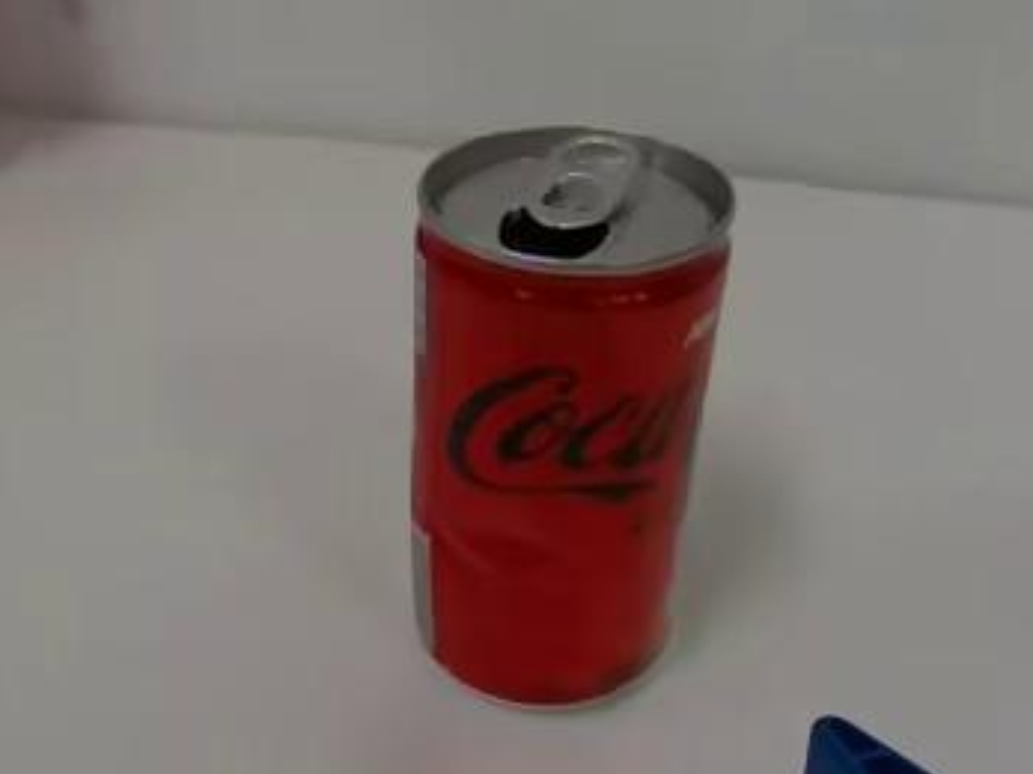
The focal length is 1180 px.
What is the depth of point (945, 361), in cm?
33.2
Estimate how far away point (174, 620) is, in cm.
25.4
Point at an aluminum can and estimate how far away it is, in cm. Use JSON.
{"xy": [564, 343], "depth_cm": 18.2}
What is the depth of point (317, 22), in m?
0.449
